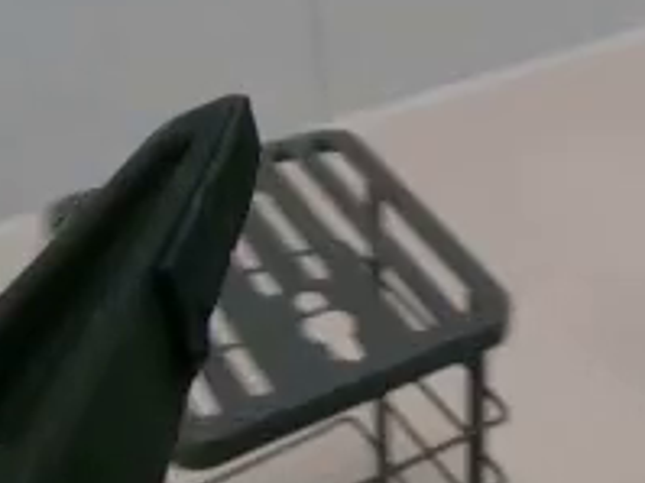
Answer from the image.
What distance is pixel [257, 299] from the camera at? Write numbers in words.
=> Fourteen inches.
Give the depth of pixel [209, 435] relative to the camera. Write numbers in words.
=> Twelve inches.
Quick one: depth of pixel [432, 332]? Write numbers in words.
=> Thirteen inches.
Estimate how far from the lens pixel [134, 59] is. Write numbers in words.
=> Thirty-three inches.
